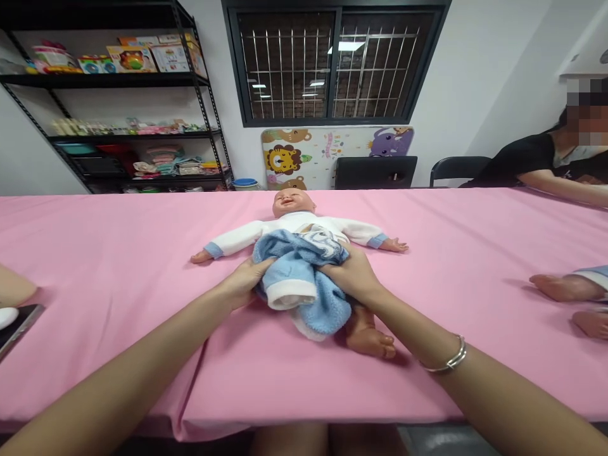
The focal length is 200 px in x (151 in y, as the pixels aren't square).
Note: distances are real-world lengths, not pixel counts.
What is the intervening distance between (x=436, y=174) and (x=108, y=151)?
9.219 ft

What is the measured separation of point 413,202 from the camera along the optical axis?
27.79 inches

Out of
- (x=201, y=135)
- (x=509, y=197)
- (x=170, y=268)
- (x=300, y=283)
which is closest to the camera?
(x=300, y=283)

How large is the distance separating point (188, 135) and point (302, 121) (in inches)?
44.40

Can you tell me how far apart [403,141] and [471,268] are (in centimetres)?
235.3

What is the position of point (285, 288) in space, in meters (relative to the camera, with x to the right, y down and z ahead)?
(-0.022, 0.092, 0.228)

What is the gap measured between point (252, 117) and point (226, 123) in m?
0.264

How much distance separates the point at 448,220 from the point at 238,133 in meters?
2.106

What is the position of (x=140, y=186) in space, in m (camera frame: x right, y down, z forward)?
(-1.827, -0.614, 2.136)

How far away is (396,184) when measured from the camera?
2.422 metres

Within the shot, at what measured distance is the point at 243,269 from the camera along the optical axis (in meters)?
0.284

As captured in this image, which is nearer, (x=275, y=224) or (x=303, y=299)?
(x=303, y=299)

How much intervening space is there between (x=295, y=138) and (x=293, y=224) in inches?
75.49

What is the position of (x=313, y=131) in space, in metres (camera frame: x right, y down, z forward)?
(0.089, -1.269, 2.012)

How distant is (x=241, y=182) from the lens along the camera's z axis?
210.6cm

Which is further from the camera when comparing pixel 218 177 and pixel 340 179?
pixel 340 179

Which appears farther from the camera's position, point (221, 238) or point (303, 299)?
point (221, 238)

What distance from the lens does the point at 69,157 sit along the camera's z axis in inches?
70.52

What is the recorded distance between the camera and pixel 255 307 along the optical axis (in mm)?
306

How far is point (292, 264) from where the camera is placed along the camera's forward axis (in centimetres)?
25.3

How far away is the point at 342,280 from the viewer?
0.258 meters

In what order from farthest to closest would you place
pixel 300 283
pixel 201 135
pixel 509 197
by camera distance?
pixel 201 135, pixel 509 197, pixel 300 283

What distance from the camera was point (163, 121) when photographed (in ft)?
5.968
